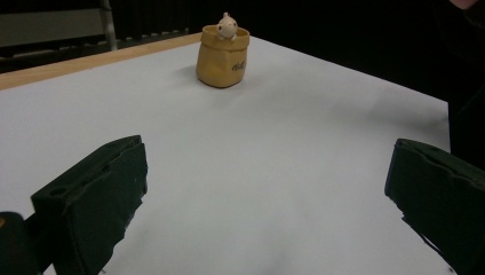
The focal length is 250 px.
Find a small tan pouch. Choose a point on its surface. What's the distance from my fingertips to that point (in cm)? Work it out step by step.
Where the fingertips would meet: pixel (263, 154), depth ≈ 11.4 cm
Small tan pouch: pixel (223, 54), depth ≈ 36.3 cm
Ahead = object depth − fingertip depth = 36.3 − 11.4 = 24.9 cm
Right of the fingertips ≈ -3.7 cm
Down from the fingertips ≈ -12.9 cm
Straight-line distance = √(ahead² + right² + down²) = √(24.9² + (-3.7)² + (-12.9)²) = 28.3 cm
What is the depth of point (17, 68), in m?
1.606
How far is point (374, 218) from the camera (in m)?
0.229
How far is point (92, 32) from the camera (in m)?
1.604
